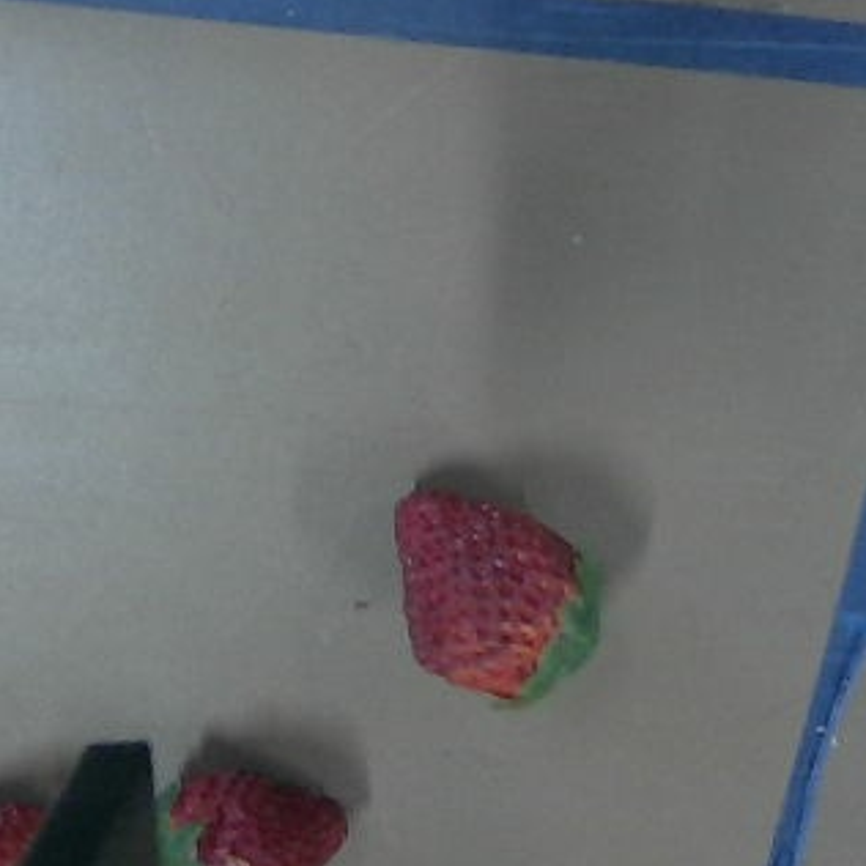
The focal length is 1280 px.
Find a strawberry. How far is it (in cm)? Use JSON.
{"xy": [497, 590], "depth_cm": 20.5}
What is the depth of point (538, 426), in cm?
22.3
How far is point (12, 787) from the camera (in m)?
0.25
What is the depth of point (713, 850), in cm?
25.6
